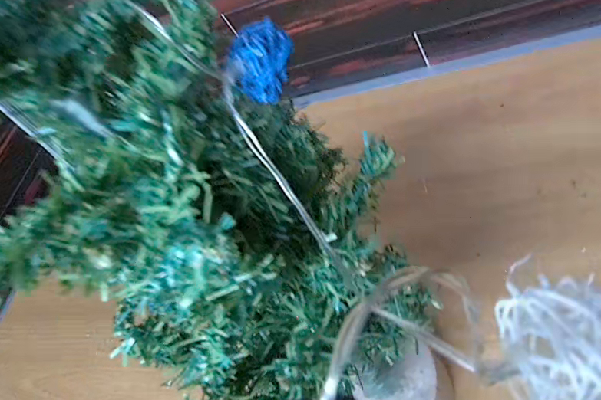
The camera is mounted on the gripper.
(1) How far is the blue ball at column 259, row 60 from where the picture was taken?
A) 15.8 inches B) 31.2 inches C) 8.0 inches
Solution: C) 8.0 inches
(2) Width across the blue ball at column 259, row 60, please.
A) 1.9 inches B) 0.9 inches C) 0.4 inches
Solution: B) 0.9 inches
